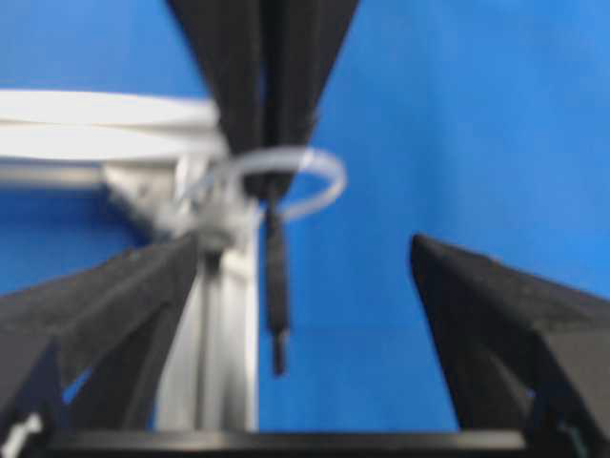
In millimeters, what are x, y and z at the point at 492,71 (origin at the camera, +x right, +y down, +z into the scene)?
(104, -81, 318)

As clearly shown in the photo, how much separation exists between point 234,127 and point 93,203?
0.10 m

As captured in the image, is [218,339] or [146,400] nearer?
[146,400]

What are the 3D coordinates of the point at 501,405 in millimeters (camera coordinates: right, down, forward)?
(39, 34, 114)

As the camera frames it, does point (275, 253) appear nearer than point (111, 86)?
Yes

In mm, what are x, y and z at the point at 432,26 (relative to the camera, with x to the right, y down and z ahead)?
(76, -109, 332)

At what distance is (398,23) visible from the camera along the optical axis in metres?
0.33

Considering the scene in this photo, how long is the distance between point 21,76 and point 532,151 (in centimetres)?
24.3

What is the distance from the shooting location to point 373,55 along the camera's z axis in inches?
12.34

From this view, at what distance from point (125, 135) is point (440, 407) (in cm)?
15.5

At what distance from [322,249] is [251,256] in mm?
46

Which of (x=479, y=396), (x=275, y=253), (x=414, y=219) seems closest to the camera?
(x=479, y=396)

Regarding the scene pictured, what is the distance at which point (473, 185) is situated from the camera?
0.28 metres

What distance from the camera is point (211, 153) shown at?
9.09 inches

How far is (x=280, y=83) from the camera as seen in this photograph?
6.79 inches

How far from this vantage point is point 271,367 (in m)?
0.22

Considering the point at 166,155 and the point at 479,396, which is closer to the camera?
the point at 479,396

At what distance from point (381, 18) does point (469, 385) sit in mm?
254

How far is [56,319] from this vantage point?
0.09 m

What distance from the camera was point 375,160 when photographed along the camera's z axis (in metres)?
0.28

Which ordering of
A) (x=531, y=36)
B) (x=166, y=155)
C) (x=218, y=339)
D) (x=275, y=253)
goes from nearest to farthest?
(x=275, y=253) < (x=218, y=339) < (x=166, y=155) < (x=531, y=36)

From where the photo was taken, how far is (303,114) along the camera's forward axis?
175 mm

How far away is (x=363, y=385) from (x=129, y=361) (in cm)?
11.6
